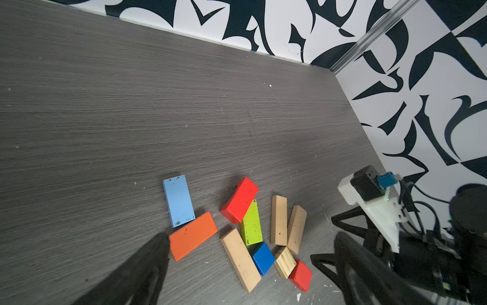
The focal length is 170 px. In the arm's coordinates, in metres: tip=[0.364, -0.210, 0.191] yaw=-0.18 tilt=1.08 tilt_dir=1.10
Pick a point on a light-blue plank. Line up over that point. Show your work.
Light-blue plank: pixel (178, 201)
Where the gripper would land: (189, 250)
Error right in the image ~ -0.024 m
Error up in the image ~ 0.055 m
Image right, in the arm's axes = (cos(yaw), sin(yaw)) = (cos(-0.18), sin(-0.18)) = (0.984, -0.179)
Image up, in the arm's axes = (-sin(yaw), cos(yaw)) = (0.179, 0.984)
Move = error right * image right + error up * image up = -0.024 * (0.984, -0.179) + 0.055 * (0.179, 0.984) = (-0.014, 0.058) m
Goal = tip + move = (0.364, -0.210) + (-0.014, 0.058) = (0.350, -0.152) m
Distance to move = sqrt((-0.014)**2 + 0.058**2) = 0.060 m
Lined up before moving (within 0.02 m)? 0.060 >= 0.02, so no
